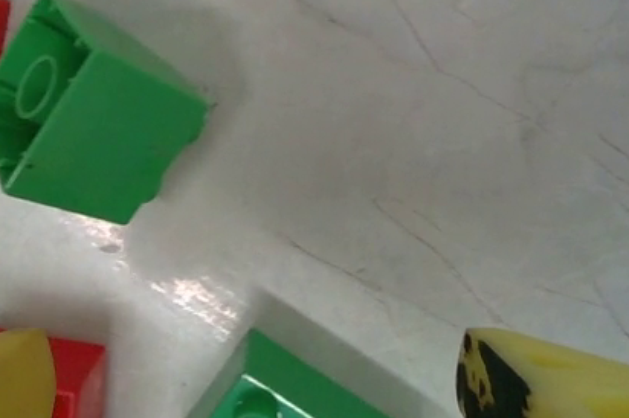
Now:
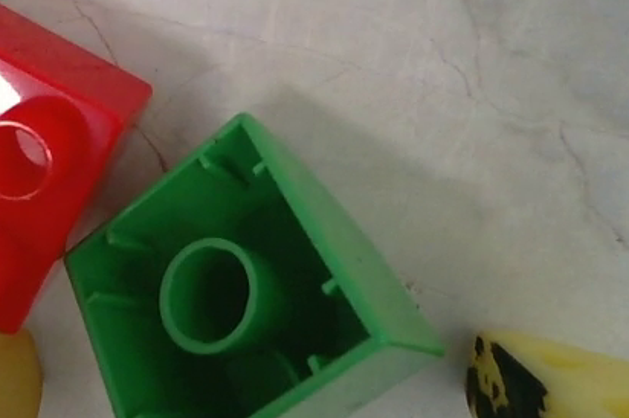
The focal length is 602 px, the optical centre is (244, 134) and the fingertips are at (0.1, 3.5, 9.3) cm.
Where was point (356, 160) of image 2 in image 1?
[143, 12]
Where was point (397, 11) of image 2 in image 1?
out of view
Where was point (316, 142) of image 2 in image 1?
[115, 7]
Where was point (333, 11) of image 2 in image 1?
out of view
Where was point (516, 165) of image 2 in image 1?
out of view
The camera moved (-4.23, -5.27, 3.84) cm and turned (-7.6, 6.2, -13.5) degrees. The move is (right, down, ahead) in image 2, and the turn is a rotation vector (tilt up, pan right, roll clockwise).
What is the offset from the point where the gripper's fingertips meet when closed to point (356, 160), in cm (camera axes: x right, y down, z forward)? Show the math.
Match in image 1: (143, 12)
Lens distortion: small
Corrected for the turn = (143, 12) rotated by (7.6, -6.2, 13.5) degrees = (113, -107)
Shift in y = -107 - 160 = -267 px
Pixels from centre = -107 - 134 = -241 px
Depth = (focal length * move down - pixels from centre * move ahead) / shift = (602 * (-5.27) - (-241) * 3.84) / (-267) = (-3172.54 - (-925.44)) / (-267) = -2247.1 / (-267) = 8.4 cm
Right of the camera = (x - centre x) * depth / focal length = (356 - 244) * 8.4 / 602 = 1.6 cm
Down from the camera = (y - centre y) * depth / focal length = (160 - 134) * 8.4 / 602 = 0.4 cm
From the fingertips = (right, down, depth) - fingertips = (1.6, 0.4, 8.4) - (0.1, 3.5, 9.3) = (1.5, -3.1, -0.9) cm
Between the fingers? no
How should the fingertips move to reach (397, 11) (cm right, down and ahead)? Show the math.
Match in image 1: out of view, so can't triangulate
Estimated depth ≈ 7.8 cm
Right of the camera = (x - centre x) * depth / focal length = (397 - 244) * 7.8 / 602 = 2.0 cm
Down from the camera = (y - centre y) * depth / focal length = (11 - 134) * 7.8 / 602 = -1.6 cm
From the fingertips = (right, down, depth) - fingertips = (2.0, -1.6, 7.8) - (0.1, 3.5, 9.3) = (1.9, -5.1, -1.5) cm
Between the fingers? no
